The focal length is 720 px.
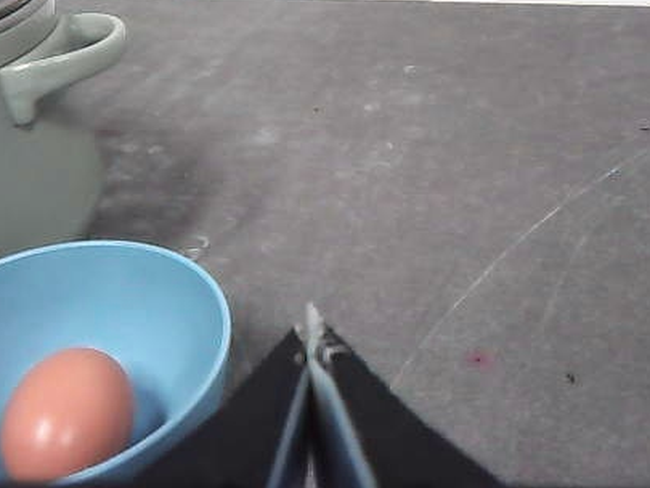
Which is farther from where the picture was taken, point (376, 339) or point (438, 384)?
point (376, 339)

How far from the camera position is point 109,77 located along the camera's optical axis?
1.941ft

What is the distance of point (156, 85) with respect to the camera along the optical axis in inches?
22.66

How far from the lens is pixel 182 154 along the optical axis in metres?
0.476

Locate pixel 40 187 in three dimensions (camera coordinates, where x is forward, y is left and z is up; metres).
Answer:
(0.310, 0.122, 0.025)

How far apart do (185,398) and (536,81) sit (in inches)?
15.72

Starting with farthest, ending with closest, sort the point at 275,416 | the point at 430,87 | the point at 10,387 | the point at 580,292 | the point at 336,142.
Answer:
the point at 430,87 > the point at 336,142 > the point at 580,292 > the point at 10,387 > the point at 275,416

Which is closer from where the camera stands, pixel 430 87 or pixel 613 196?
pixel 613 196

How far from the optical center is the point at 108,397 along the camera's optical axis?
251 millimetres

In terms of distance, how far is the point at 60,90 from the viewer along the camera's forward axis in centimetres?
31.1

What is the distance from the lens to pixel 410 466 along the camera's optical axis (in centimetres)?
8.5

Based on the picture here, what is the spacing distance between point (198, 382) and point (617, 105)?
1.261 feet

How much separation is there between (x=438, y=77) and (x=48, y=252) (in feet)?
1.217

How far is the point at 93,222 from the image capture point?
40.9cm

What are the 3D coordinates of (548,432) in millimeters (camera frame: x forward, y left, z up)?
(278, -84, -71)

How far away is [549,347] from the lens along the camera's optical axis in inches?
12.41

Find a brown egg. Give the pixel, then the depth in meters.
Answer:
(65,414), 0.242 meters

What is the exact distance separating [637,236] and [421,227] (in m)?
0.111
